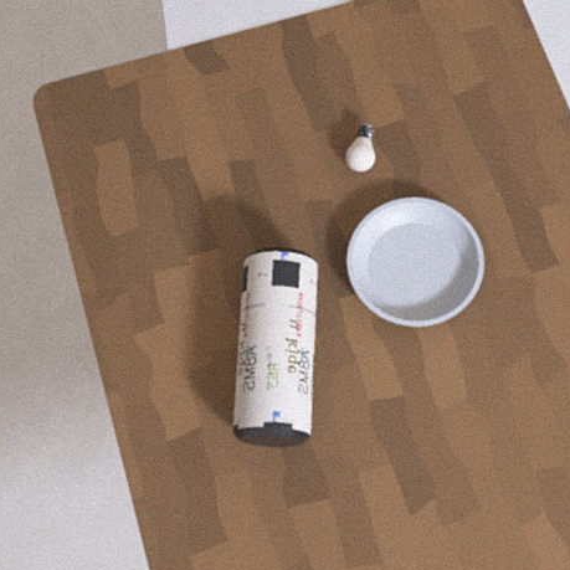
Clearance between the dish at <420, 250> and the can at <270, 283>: 2.3 cm
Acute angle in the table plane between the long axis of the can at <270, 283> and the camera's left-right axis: 87 deg
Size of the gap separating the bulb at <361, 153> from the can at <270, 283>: 8.6 cm
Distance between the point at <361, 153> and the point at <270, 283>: 13.6 cm
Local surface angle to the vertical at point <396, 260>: 90 deg
